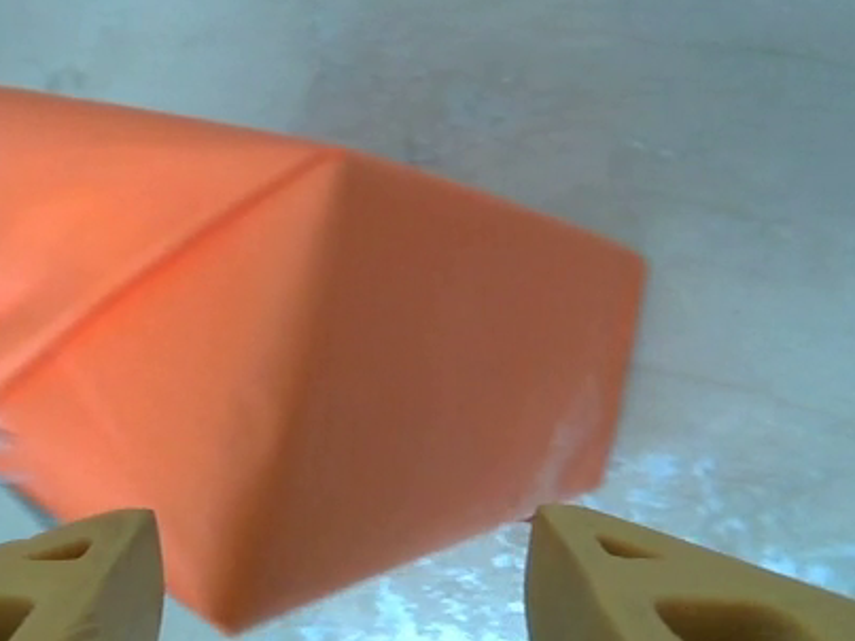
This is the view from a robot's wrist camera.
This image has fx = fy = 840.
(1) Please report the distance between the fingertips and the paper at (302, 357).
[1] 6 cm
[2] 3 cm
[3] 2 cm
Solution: [2] 3 cm
